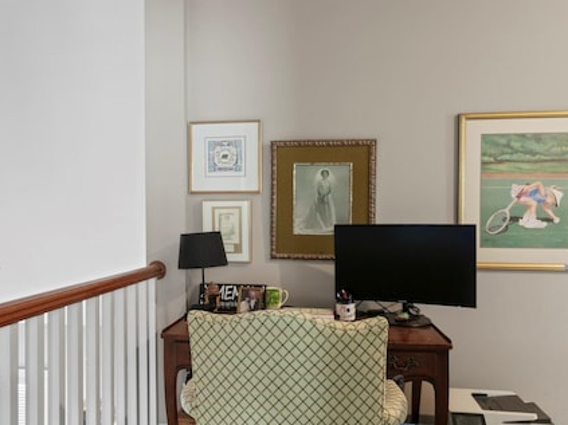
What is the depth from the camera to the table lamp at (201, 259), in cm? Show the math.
Edges: (203, 231), (203, 292)
True size across the view ≈ 29.8 cm
Size in pixels = 292 − 231 = 61 px
Focal length ≈ 500 px
Depth = focal length × true size / size in pixels = 500 × 29.8 / 61 = 244.3 cm
